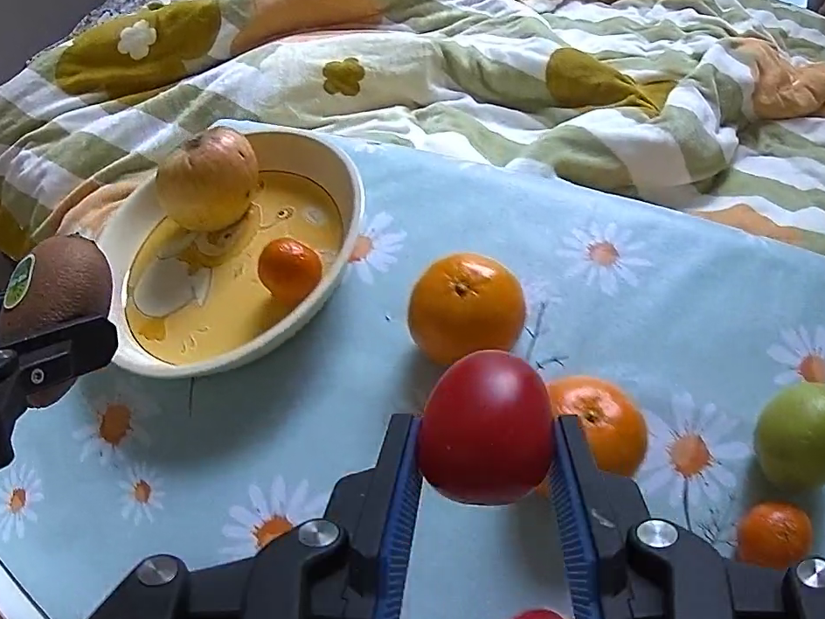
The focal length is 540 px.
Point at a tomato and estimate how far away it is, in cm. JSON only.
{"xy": [485, 427], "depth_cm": 10.5}
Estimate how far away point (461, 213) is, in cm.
34.5
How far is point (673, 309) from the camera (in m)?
0.295
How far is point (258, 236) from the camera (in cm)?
33.5
